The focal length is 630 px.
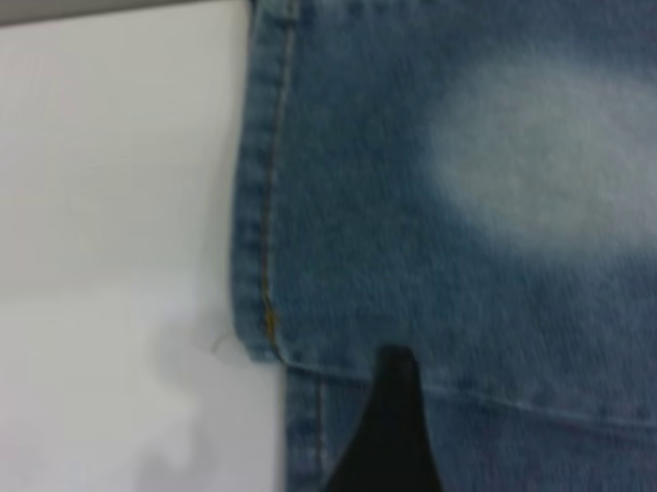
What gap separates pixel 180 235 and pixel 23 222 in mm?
65

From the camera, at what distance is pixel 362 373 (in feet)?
0.83

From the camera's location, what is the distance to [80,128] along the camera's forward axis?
0.950ft

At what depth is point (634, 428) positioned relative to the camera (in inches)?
9.92

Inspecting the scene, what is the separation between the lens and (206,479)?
0.849ft

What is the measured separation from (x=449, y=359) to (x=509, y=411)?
3.0 centimetres

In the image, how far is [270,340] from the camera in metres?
0.26

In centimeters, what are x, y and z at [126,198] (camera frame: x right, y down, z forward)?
(-8.9, -2.1, 28.4)

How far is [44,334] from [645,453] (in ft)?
0.81

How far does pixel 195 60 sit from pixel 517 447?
0.731 feet

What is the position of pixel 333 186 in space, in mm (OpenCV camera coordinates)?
(2, -26, 273)

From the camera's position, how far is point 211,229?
28.5cm

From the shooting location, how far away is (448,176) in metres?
0.27

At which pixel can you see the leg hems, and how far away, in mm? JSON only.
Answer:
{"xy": [269, 255], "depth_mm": 266}

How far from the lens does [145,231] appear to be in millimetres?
281
